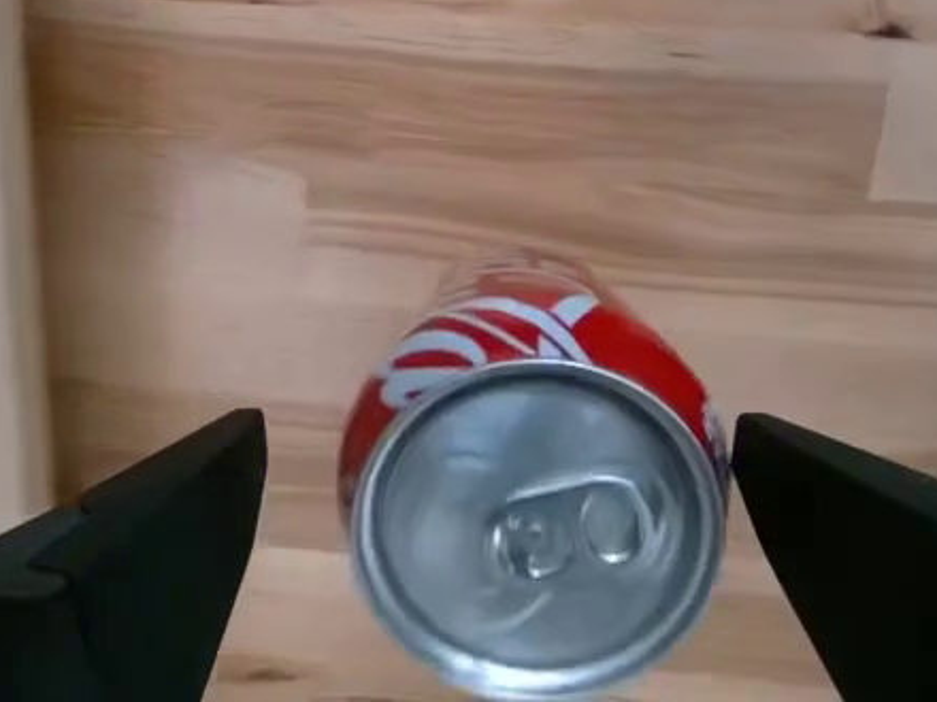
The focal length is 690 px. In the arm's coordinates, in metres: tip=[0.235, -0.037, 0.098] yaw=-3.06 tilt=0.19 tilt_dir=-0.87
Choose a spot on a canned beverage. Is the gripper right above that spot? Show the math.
Canned beverage: at (535, 447)
Going straight down, the gripper lands at: (517, 436)
Gap right in the image ≈ 0.002 m
Gap up in the image ≈ 0.002 m
Image right, in the arm's axes = (cos(yaw), sin(yaw)) = (cos(-3.06), sin(-3.06)) = (-0.997, -0.082)
Image up, in the arm's axes = (-sin(yaw), cos(yaw)) = (0.082, -0.997)
Move = gap right × image right + gap up × image up = 0.002 × (-0.997, -0.082) + 0.002 × (0.082, -0.997) = (-0.002, -0.002) m
New position = tip + move = (0.235, -0.037) + (-0.002, -0.002) = (0.233, -0.039) m
Distance to move = √((-0.002)² + (-0.002)²) = 0.003 m
Lined up (within 0.02 m)? 0.003 < 0.02, so yes
